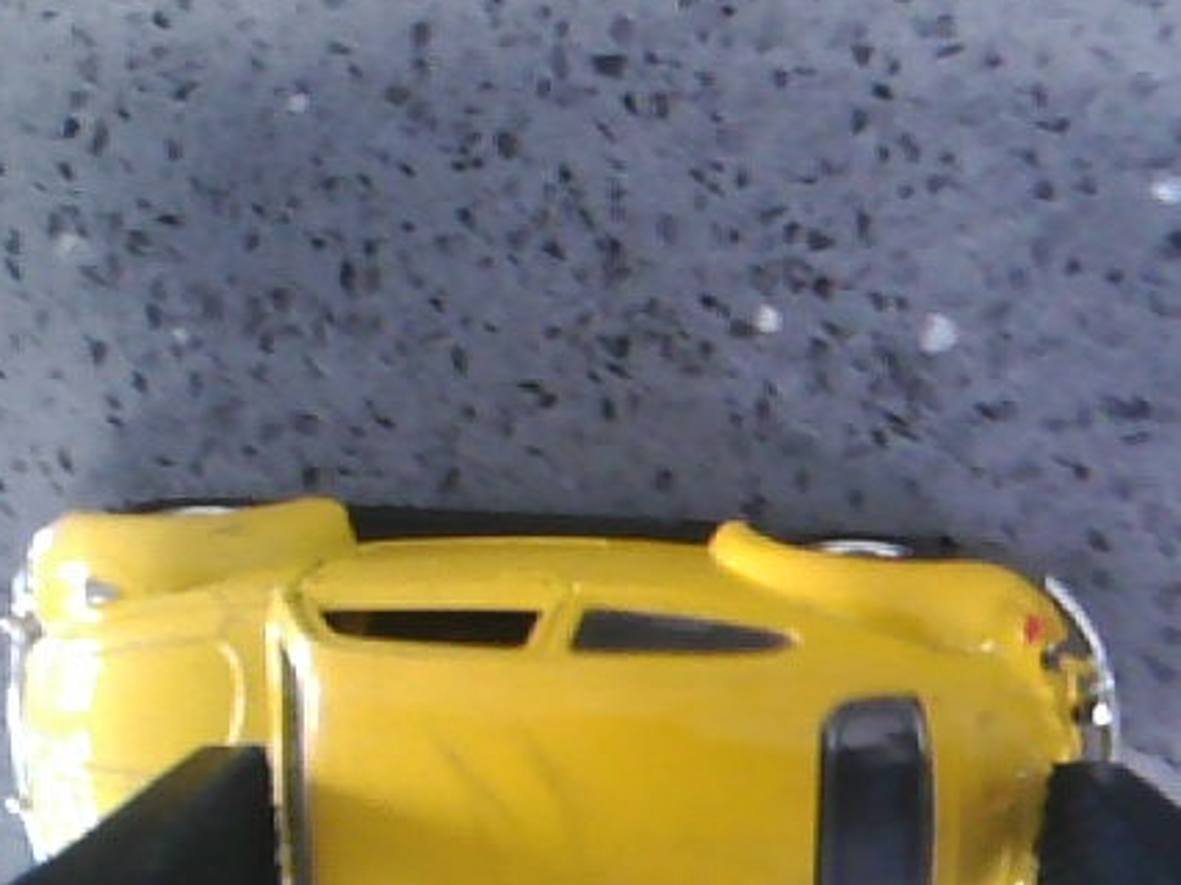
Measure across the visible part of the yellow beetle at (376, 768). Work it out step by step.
Physical size ≈ 9.1 cm
Edge pixels: (13, 747), (1037, 808)
Size in pixels = √((1037 - 13)² + (808 - 747)²) = 1026 px
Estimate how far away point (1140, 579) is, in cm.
14.5
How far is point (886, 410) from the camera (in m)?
0.146
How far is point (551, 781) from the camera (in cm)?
10.7
